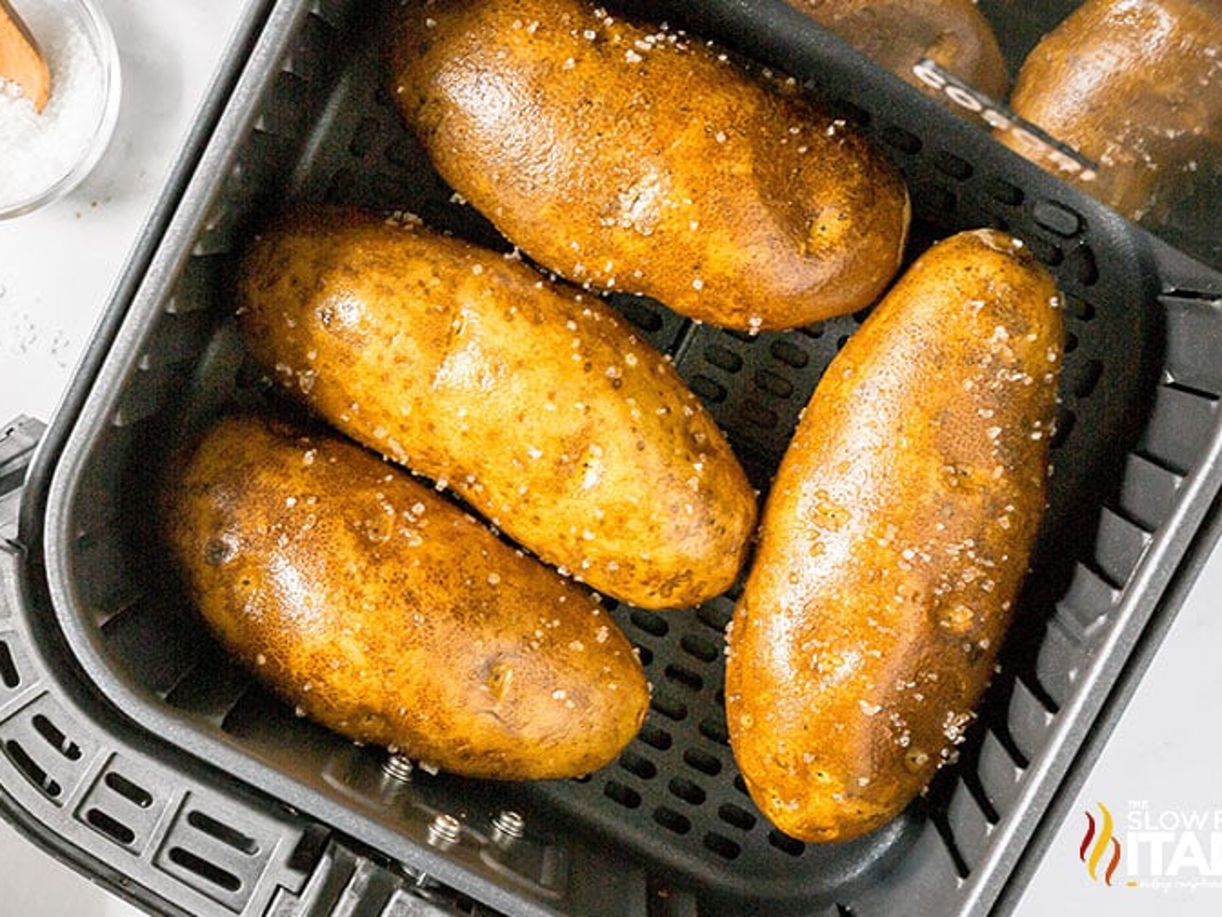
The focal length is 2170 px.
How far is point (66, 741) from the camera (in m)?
0.460
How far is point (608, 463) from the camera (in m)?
0.470
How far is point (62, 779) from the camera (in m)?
0.453
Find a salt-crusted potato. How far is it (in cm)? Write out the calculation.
Location: (895, 543)
Edges: (797, 837), (999, 237)
Span in the image = √((999 − 797)² + (837 − 237)²) = 633 px
Actual span ≈ 13.8 cm
Distance = focal length × actual span / span in the image = 2170 × 13.8 / 633 = 47.3 cm
